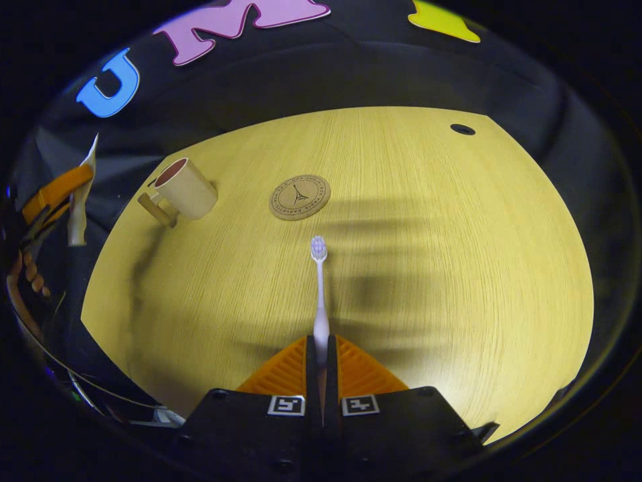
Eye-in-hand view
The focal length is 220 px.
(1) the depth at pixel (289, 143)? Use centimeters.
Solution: 40.7 centimeters
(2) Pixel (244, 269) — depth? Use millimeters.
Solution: 258 millimeters
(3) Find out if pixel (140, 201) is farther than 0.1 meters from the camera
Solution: Yes
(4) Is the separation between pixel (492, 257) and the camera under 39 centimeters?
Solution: Yes
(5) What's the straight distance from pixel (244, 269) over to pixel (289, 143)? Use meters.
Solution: 0.313 meters
